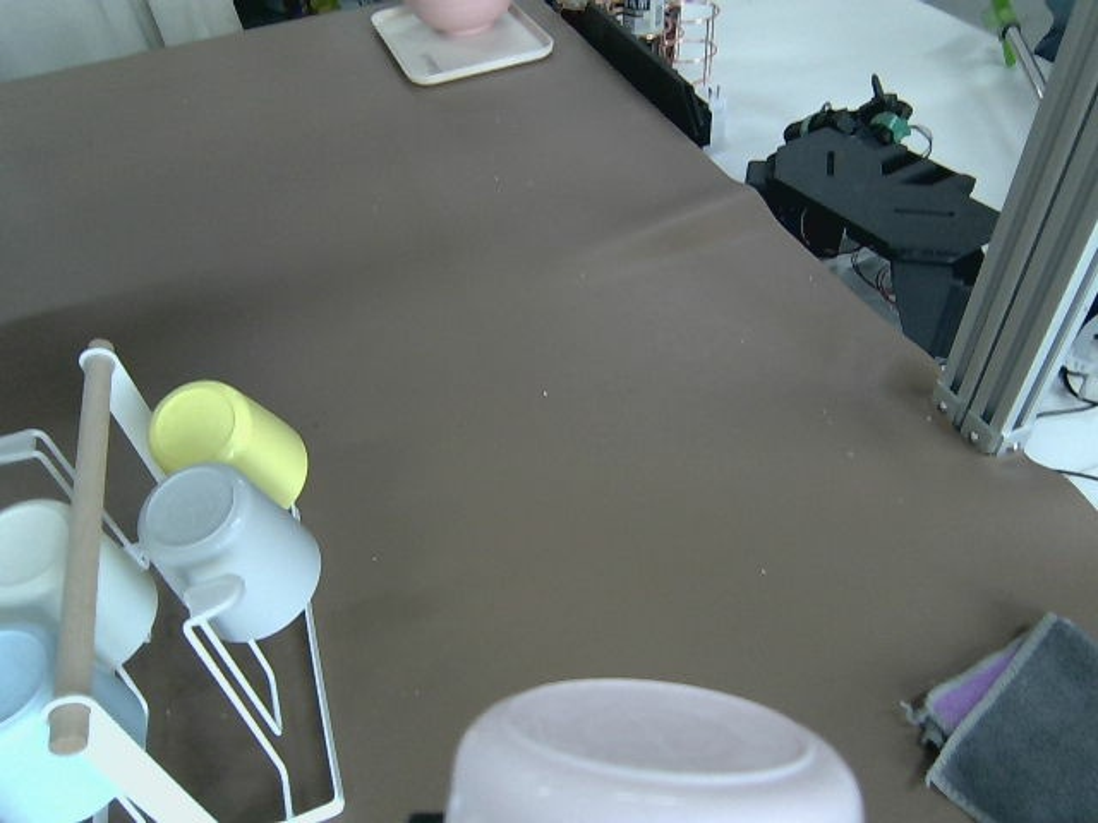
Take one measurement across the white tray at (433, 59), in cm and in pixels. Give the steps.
True size ≈ 25.8 cm
Opposite edges: (386, 45), (551, 45)
Apparent size = 551 - 386 = 165 px
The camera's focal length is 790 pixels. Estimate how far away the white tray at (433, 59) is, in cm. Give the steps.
Depth = focal length × true size / apparent size = 790 × 25.8 / 165 = 123.5 cm
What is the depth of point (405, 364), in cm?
70.0
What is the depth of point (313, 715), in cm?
47.6
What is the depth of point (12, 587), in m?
0.366
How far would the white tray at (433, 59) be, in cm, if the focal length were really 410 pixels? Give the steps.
Depth = focal length × true size / apparent size = 410 × 25.8 / 165 = 64.1 cm
